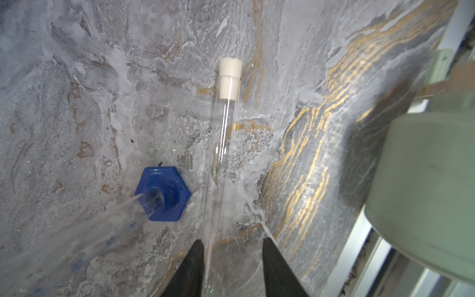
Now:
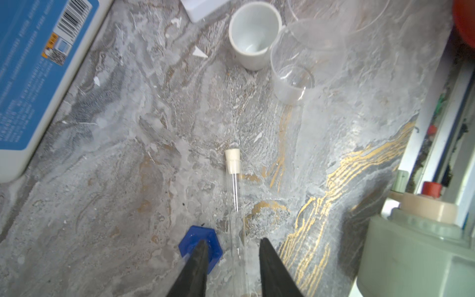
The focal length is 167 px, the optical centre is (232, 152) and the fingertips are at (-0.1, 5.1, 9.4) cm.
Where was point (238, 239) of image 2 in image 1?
[208, 176]
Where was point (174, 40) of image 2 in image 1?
out of view
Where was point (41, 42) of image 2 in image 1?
out of view
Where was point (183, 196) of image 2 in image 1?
[130, 131]
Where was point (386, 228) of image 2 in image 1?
[422, 121]
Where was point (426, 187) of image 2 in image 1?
out of view
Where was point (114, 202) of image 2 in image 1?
[48, 150]
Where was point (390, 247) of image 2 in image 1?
[427, 149]
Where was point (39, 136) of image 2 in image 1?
out of view
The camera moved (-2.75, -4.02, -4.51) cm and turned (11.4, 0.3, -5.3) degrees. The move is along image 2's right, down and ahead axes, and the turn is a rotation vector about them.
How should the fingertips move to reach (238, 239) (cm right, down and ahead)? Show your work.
Same point in image 1: (208, 176)
Lens distortion: small
Without the rotation = (208, 176) rotated by (-11.4, -0.3, 5.3) degrees = (202, 209)
Parallax in x = 202 - 238 = -36 px
Pixels from centre = 202 - 232 = -30 px
Depth = (focal length * move right - pixels from centre * move ahead) / parallax = (167 * (-2.75) - (-30) * (-4.51)) / (-36) = (-459.25 - 135.3) / (-36) = -594.55 / (-36) = 16.5 cm
Right of the camera ~ 0.6 cm
Down from the camera ~ 8.0 cm
Offset = (right, down, depth) - fingertips = (0.6, 8.0, 16.5) - (-0.1, 5.1, 9.4) = (0.7, 2.9, 7.1) cm
Between the fingers? no
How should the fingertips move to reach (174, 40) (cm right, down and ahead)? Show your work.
Same point in image 1: out of view, so can't triangulate
Estimated depth ~ 19.3 cm
Right of the camera ~ -6.7 cm
Down from the camera ~ -12.2 cm
Offset = (right, down, depth) - fingertips = (-6.7, -12.2, 19.3) - (-0.1, 5.1, 9.4) = (-6.6, -17.3, 9.9) cm
Between the fingers? no
